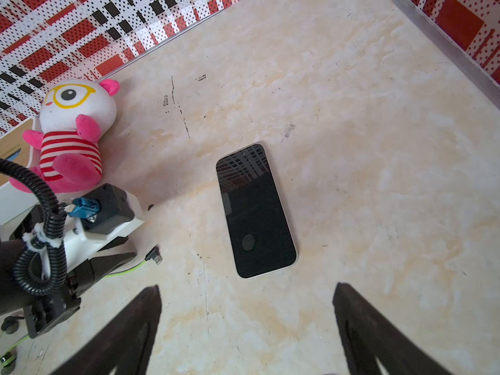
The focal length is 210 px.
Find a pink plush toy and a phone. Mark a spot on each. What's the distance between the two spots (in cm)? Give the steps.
Pink plush toy: pixel (78, 112), depth ≈ 33.1 cm
Phone: pixel (262, 241), depth ≈ 24.4 cm
Difference across the image ≈ 32.9 cm
Depth difference = 33.1 - 24.4 = 8.7 cm
Straight-line distance = sqrt(difference across the image^2 + depth difference^2) = sqrt(32.9^2 + 8.7^2) = 34.0 cm
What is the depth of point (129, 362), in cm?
7.8
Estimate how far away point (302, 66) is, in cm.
32.0
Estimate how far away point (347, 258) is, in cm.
21.8
